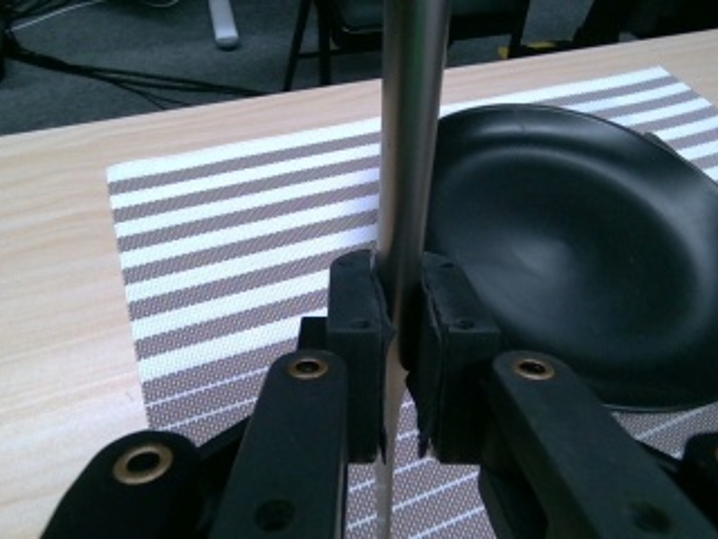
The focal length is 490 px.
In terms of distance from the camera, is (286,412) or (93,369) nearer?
(286,412)

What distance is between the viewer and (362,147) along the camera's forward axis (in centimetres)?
32.7

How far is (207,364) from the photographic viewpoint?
228 mm

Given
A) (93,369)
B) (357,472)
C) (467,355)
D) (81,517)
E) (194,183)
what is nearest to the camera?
(81,517)

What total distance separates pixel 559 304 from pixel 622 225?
7.6 centimetres

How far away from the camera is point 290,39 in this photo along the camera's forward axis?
5.131 ft

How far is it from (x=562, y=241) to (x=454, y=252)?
6.7 cm

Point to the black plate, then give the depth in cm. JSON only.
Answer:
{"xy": [595, 245], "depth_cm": 28.3}

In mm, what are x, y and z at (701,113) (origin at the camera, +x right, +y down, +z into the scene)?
(269, -123, 384)

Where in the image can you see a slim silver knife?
(409, 135)

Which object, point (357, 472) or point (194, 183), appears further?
point (194, 183)

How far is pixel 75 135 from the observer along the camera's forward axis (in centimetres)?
31.3

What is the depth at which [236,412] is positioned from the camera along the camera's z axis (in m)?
0.22

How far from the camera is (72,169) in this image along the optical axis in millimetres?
295

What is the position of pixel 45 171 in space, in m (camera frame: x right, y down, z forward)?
(-0.190, -0.059, 0.291)

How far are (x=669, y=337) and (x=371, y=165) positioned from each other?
0.638 feet

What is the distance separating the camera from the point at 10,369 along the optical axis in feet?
0.72

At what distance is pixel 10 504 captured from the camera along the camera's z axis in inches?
7.38

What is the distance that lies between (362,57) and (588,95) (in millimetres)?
1231

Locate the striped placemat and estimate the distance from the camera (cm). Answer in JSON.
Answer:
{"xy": [236, 225], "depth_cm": 27.8}
